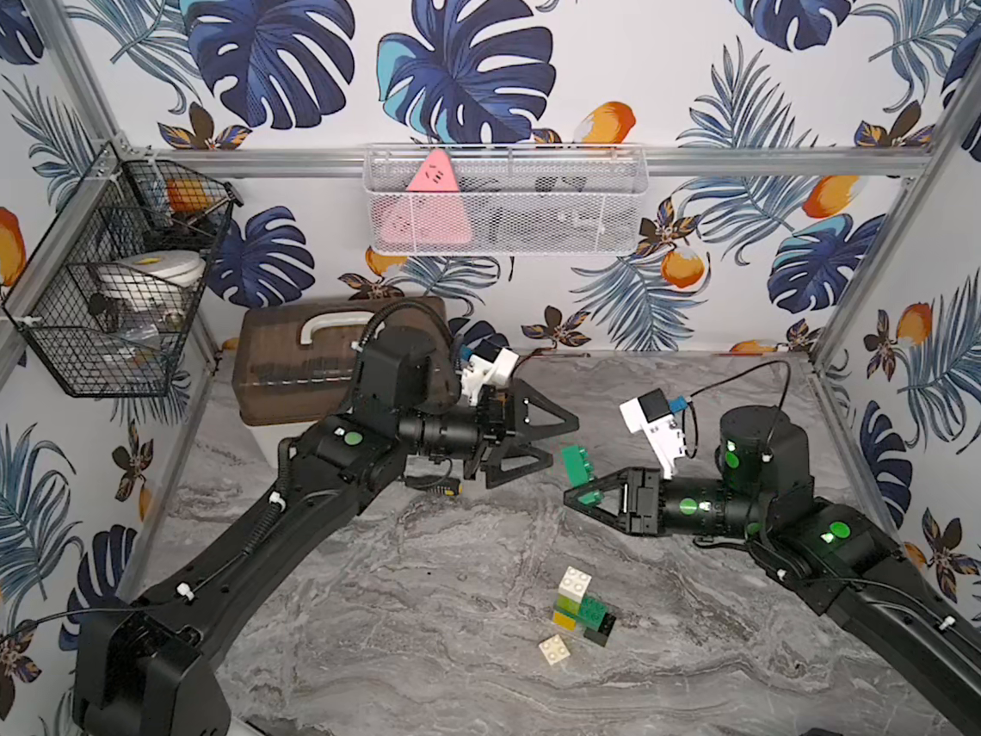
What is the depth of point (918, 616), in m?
0.472
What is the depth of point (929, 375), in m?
0.967
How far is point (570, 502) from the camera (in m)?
0.658
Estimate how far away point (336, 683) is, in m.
0.858
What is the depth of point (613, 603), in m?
0.922
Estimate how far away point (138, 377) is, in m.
0.782
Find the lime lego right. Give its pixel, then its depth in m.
(592, 611), 0.854 m
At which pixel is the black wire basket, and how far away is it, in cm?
(114, 293), 82.1 cm
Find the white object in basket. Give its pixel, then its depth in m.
(163, 277), 0.813 m
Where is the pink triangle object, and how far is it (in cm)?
(431, 205), 93.4 cm
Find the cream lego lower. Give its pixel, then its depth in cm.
(554, 650), 86.0 cm
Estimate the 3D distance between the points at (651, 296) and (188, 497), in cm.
87.0
